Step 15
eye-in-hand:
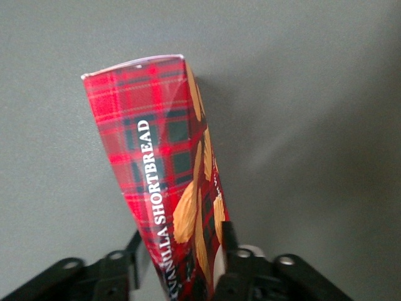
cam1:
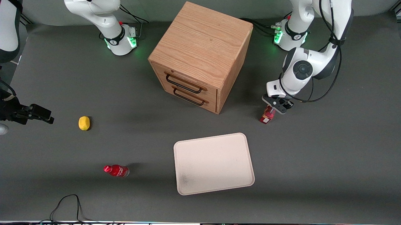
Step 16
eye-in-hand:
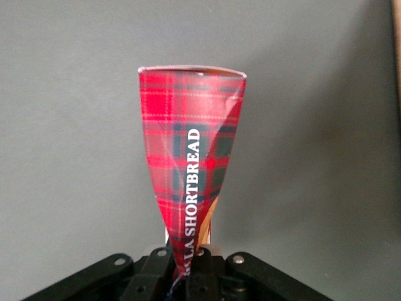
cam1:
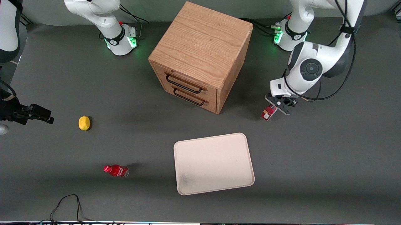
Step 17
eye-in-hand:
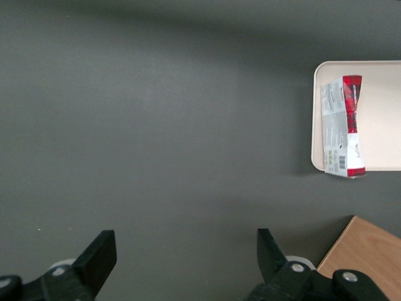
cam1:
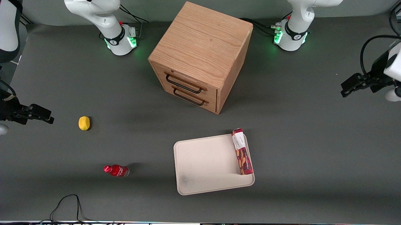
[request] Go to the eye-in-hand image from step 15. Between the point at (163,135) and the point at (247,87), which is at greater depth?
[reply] The point at (247,87) is more distant.
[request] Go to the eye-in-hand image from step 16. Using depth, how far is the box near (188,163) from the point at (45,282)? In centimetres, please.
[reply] They're about 35.2cm apart.
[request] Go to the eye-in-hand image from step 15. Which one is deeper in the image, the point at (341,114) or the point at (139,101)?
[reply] That would be the point at (341,114).
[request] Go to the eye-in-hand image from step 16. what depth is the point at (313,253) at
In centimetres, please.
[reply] Depth: 33.2cm.
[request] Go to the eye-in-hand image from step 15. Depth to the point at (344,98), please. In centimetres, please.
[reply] I'd say 19.3cm.
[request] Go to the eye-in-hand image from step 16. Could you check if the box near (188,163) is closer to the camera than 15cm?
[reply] Yes
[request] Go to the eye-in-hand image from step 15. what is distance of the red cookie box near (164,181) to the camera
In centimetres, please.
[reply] 9.1cm or so.
